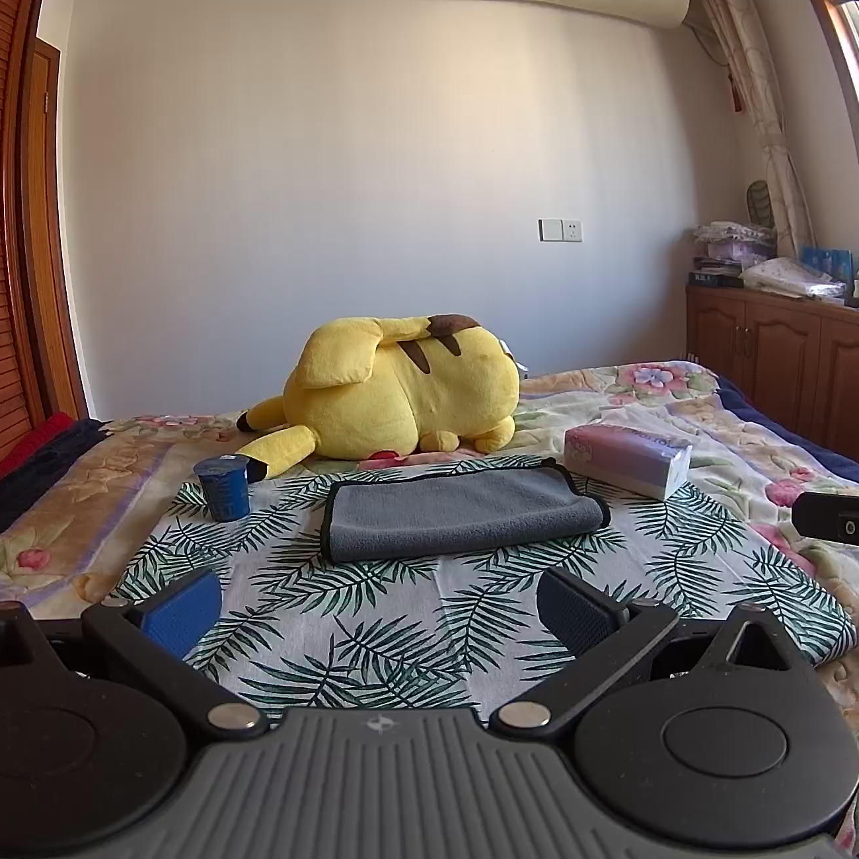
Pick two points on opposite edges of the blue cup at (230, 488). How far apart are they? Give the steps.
Actual size ≈ 5.7 cm
Opposite edges: (201, 492), (249, 486)
Apparent size = √((249 − 201)² + (492 − 486)²) = 48 px
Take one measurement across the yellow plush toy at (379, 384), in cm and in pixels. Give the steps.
Actual size ≈ 22.0 cm
Opposite edges: (373, 318), (387, 456)
Apparent size = √((387 − 373)² + (456 − 318)²) = 139 px
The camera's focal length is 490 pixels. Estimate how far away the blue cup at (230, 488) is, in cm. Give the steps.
Depth = focal length × actual size ÷ apparent size = 490 × 5.7 ÷ 48 = 58.2 cm
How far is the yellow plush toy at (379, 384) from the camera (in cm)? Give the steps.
Depth = focal length × actual size ÷ apparent size = 490 × 22.0 ÷ 139 = 77.6 cm
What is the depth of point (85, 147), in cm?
138.6
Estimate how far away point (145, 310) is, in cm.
165.3
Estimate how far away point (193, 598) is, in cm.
11.5
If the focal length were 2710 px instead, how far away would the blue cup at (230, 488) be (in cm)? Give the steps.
Depth = focal length × actual size ÷ apparent size = 2710 × 5.7 ÷ 48 = 321.8 cm
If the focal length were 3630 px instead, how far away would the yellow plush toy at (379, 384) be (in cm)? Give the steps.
Depth = focal length × actual size ÷ apparent size = 3630 × 22.0 ÷ 139 = 574.5 cm
